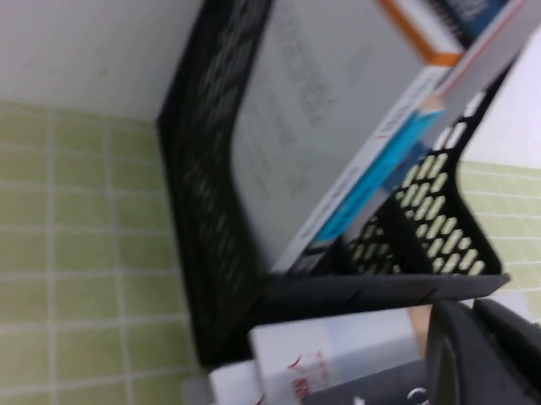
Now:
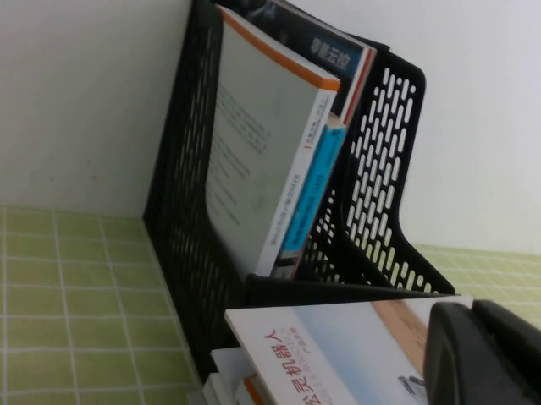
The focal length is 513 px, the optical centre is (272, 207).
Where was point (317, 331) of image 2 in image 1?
[346, 357]
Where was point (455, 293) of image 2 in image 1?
[504, 280]
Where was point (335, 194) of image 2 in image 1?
hidden
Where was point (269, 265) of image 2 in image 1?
[294, 255]
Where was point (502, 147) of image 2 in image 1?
out of view
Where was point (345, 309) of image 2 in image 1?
[381, 320]
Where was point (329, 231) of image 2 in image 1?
hidden
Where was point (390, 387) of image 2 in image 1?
out of view
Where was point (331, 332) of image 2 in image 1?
[362, 358]
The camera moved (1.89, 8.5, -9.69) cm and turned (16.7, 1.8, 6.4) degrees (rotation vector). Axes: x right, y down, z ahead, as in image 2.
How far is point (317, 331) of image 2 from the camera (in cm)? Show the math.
Match in image 1: (346, 357)
Lens distortion: small
Without the rotation = (346, 357) rotated by (-16.7, -1.8, -6.4) degrees = (366, 528)
Shift in y = 528 - 331 = 197 px
Pixels from centre = 528 - 207 = 321 px
Depth = (focal length · move down - pixels from centre · move ahead) / shift = (513 · 8.5 - 321 · (-9.69)) / 197 = (4360.5 - (-3110.49)) / 197 = 7470.99 / 197 = 37.9 cm
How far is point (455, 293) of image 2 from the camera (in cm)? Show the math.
Match in image 1: (504, 280)
Lens distortion: small
Without the rotation = (504, 280) rotated by (-16.7, -1.8, -6.4) degrees = (518, 413)
Shift in y = 413 - 293 = 120 px
Pixels from centre = 413 - 207 = 206 px
Depth = (focal length · move down - pixels from centre · move ahead) / shift = (513 · 8.5 - 206 · (-9.69)) / 120 = (4360.5 - (-1996.14)) / 120 = 6356.64 / 120 = 53.0 cm
